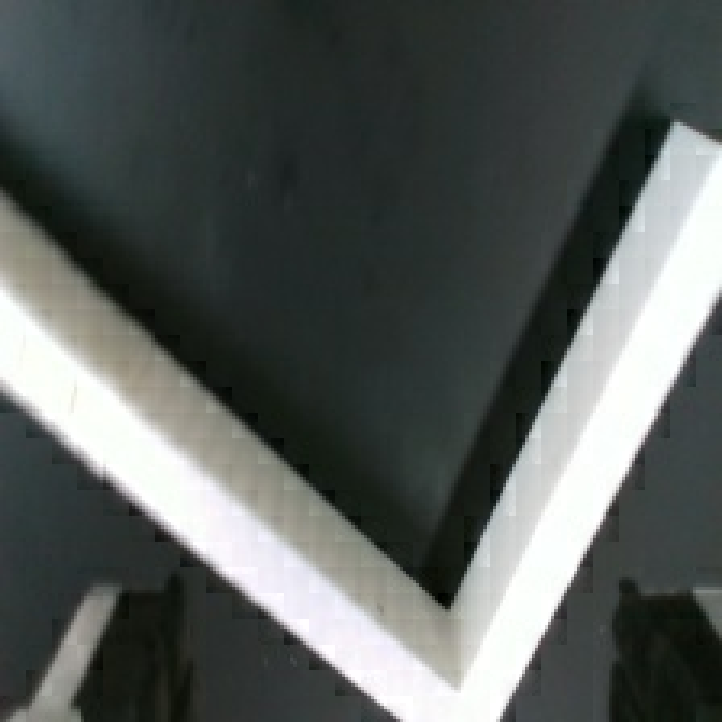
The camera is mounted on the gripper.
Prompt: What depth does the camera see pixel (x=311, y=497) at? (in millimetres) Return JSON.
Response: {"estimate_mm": 221}

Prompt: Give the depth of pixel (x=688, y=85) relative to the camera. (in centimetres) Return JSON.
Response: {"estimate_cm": 19.0}

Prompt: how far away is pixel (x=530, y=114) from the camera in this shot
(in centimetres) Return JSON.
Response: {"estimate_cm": 19.4}

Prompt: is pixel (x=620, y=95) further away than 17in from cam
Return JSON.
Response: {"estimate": false}

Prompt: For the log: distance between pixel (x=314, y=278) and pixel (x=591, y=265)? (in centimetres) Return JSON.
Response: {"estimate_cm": 11.2}

